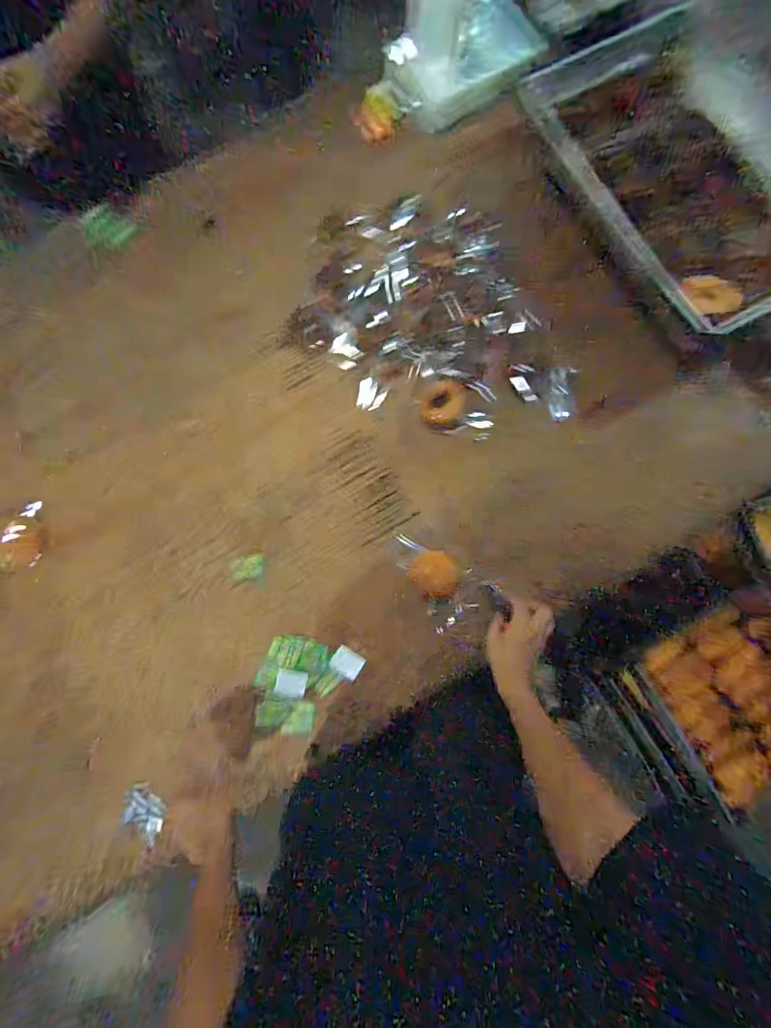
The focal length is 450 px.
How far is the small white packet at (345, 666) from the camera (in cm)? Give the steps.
Opposite edges: (332, 655), (361, 673)
Real size ~ 6.0 cm
Size in the image = sqrt((361 - 332)**2 + (673 - 655)**2) = 34 px
Depth = focal length * real size / size in the image = 450 * 6.0 / 34 = 79.4 cm
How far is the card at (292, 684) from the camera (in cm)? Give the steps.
Opposite edges: (274, 682), (307, 687)
Real size ~ 5.6 cm
Size in the image = sqrt((307 - 274)**2 + (687 - 682)**2) = 33 px
Depth = focal length * real size / size in the image = 450 * 5.6 / 33 = 76.4 cm
